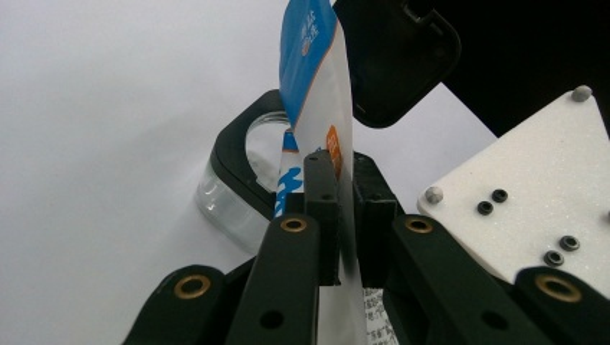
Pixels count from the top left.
I want to know how far the black collar @ (238, 178) is from the camera. A rough figure will do. Say it as you would aloud.
=> sixteen centimetres
I want to know how far pixel (84, 269) is from the camera. A rough figure will do. Say it as you would aloud.
=> eighteen centimetres
I want to know how far pixel (199, 79) is from the camera. A rough figure will do. Say it as you would aloud.
=> twenty-seven centimetres
I want to know how far pixel (180, 229) is from the camera. A rough figure will do. Say it as you would aloud.
=> twenty-one centimetres
